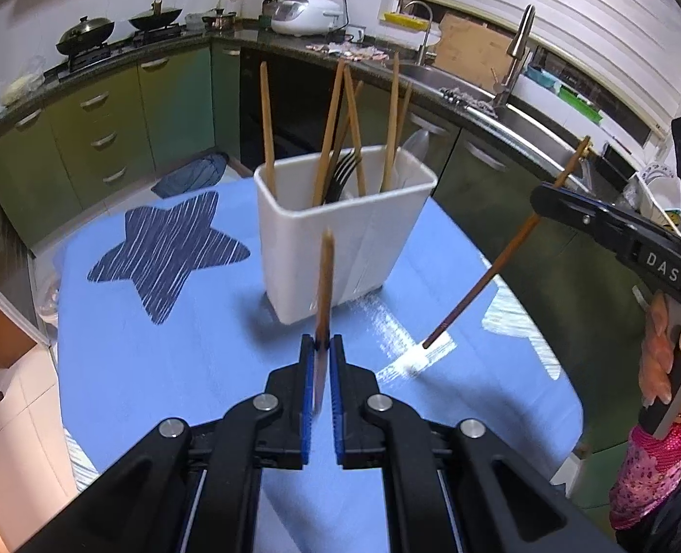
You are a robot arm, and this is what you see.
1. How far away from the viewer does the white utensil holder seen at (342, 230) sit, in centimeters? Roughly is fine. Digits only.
22
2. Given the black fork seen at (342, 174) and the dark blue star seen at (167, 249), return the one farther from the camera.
dark blue star
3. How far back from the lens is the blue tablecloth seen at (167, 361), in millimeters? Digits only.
256
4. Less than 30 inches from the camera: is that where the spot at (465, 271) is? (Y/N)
Y
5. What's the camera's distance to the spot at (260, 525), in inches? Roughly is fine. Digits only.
7
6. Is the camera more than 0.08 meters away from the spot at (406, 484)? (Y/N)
N
